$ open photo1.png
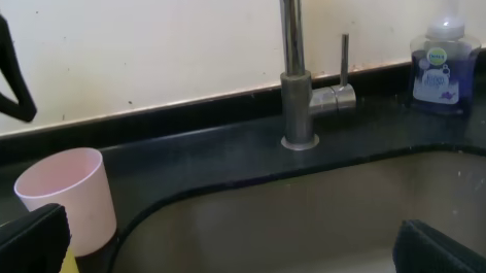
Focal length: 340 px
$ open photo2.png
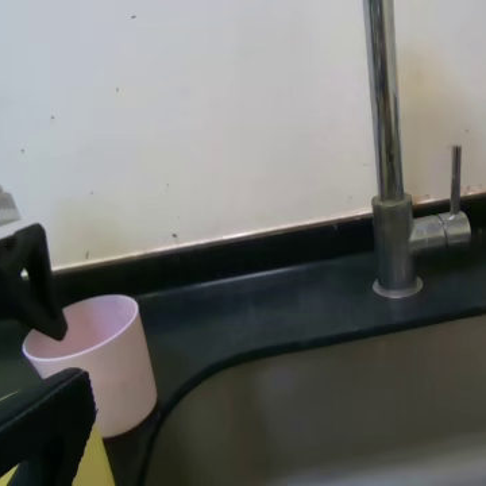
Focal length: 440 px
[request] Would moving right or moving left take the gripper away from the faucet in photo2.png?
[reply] Left.
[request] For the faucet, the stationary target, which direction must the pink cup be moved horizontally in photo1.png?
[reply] Right.
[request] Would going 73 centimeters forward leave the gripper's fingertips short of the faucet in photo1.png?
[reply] Nope.
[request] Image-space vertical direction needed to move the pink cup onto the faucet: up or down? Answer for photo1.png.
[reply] Up.
